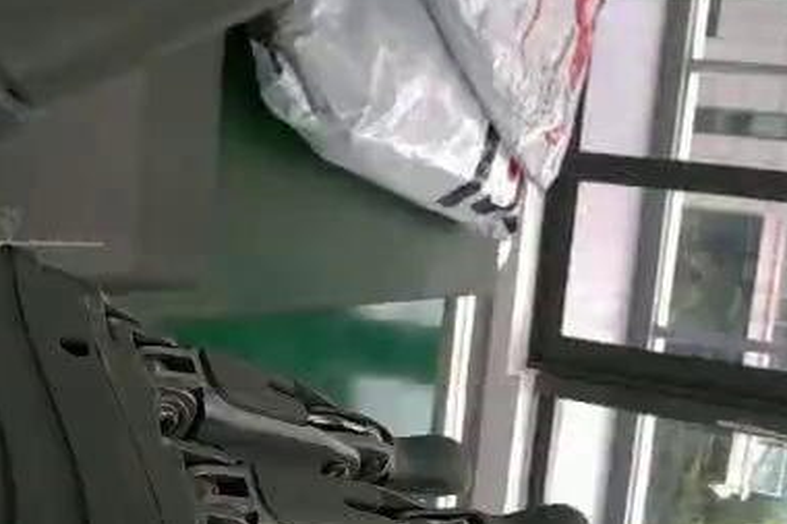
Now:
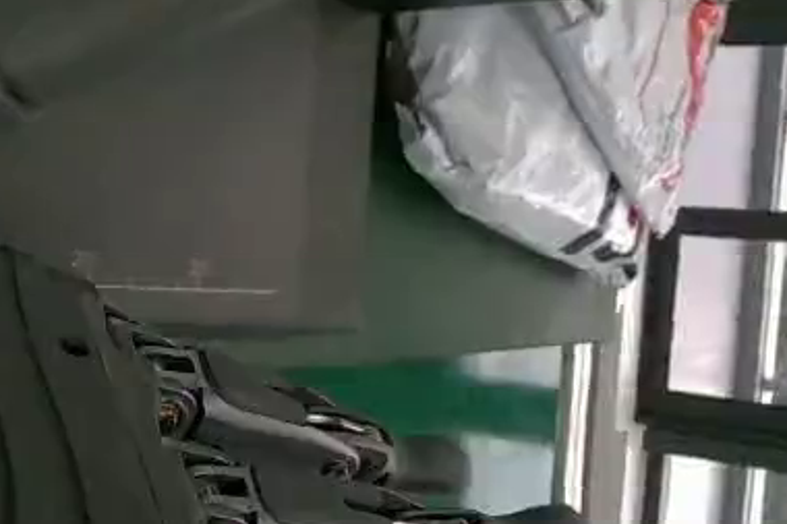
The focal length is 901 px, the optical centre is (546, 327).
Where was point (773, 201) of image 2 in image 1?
[673, 149]
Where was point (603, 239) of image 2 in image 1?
[482, 191]
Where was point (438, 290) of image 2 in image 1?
[302, 241]
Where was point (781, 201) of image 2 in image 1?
[681, 150]
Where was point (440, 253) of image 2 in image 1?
[305, 202]
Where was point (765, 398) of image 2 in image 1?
[657, 346]
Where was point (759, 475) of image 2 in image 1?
[649, 420]
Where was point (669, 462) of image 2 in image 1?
[562, 406]
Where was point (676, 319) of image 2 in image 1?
[571, 266]
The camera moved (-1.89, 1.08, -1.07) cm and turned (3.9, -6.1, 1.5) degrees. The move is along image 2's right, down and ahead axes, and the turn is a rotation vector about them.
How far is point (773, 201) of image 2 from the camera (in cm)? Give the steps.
Match in image 1: (673, 149)
Lens distortion: small
Without the rotation = (673, 149) rotated by (-3.9, 6.1, -1.5) degrees = (767, 204)
Parallax in x = 767 − 773 = -6 px, too small to triangulate
Estimated depth ≈ 270.7 cm
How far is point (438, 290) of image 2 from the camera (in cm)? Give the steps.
Match in image 1: (302, 241)
Lens distortion: small
Without the rotation = (302, 241) rotated by (-3.9, 6.1, -1.5) degrees = (402, 309)
Parallax in x = 402 − 438 = -36 px
Pixels from centre = 402 − 546 = -144 px
Depth = (focal length × move right − pixels from centre × move ahead) / parallax = (901 × (-1.89) − (-144) × (-1.07)) / (-36) = (-1702.89 − 154.08) / (-36) = -1856.97 / (-36) = 51.6 cm
